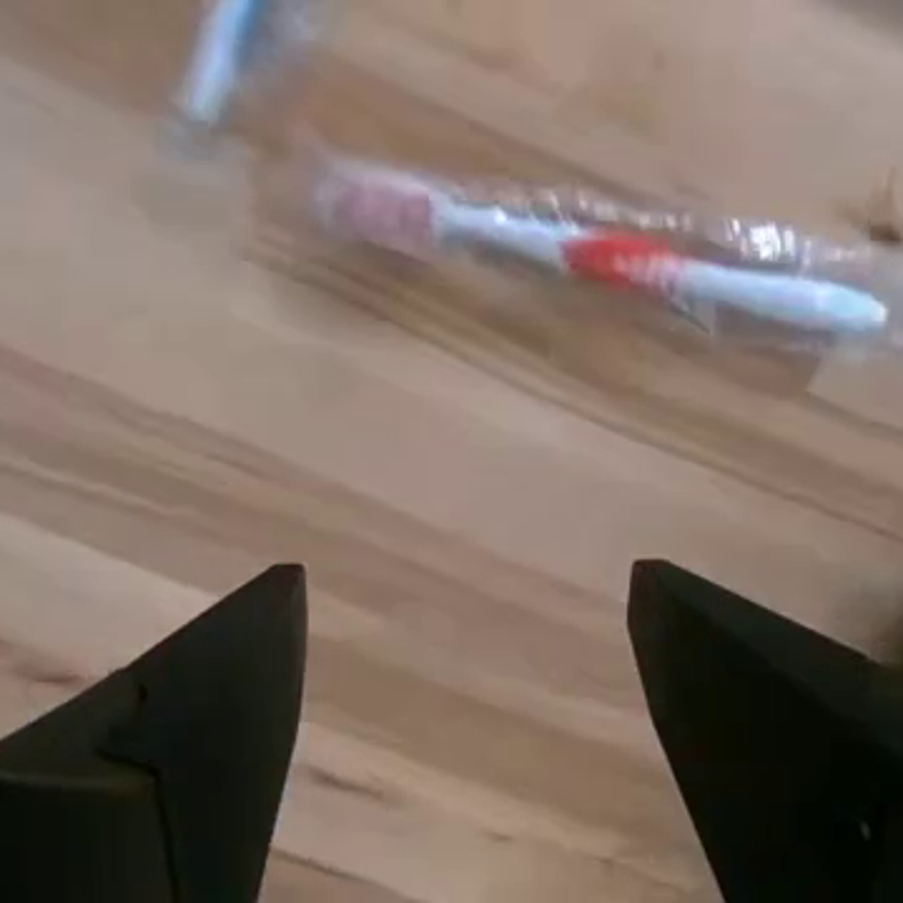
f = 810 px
required lateral move for the blue-white toothbrush at (224, 51): left
wrist image vertical delta from the tool axis to the blue-white toothbrush at (224, 51) (millimeters; positive means down): -80
forward distance from the fingertips along the tool axis to the blue-white toothbrush at (224, 51) (millimeters): 146
